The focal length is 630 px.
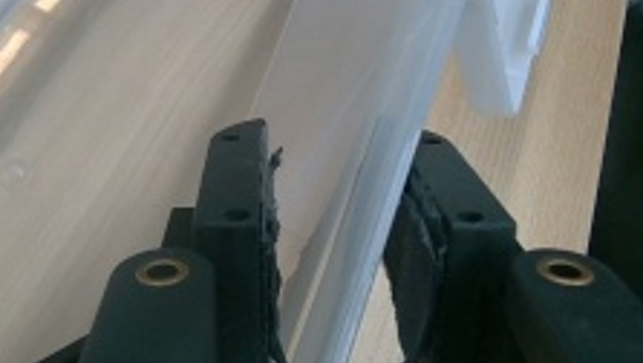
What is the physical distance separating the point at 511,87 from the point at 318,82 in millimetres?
68

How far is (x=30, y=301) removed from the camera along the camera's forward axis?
155mm

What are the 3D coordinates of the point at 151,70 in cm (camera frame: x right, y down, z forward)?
(-5.3, -3.5, 19.2)

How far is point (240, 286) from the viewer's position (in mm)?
78

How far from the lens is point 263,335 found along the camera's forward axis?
0.08m

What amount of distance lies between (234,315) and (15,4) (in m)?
0.16

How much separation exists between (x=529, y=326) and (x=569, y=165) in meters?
0.17

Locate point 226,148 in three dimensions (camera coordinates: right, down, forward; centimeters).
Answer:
(-1.5, -0.5, 9.5)

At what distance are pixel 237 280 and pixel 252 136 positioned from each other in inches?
1.12

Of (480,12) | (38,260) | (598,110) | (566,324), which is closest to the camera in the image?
(566,324)

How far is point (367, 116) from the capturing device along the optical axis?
89 mm

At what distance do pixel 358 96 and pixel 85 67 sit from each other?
12.4cm

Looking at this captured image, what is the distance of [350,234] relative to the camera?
81 millimetres

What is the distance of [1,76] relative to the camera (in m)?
0.18

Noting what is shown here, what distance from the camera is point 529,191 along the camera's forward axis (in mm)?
216

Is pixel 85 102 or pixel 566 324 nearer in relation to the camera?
pixel 566 324

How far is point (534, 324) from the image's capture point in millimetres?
68

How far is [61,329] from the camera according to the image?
0.15 meters

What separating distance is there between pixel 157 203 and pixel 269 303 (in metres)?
0.10

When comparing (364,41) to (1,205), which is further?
(1,205)

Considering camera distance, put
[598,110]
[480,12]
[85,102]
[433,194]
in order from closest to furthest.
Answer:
[433,194]
[480,12]
[85,102]
[598,110]

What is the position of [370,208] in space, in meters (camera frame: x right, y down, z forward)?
(0.006, 0.004, 0.081)

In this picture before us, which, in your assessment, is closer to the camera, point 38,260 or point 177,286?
point 177,286
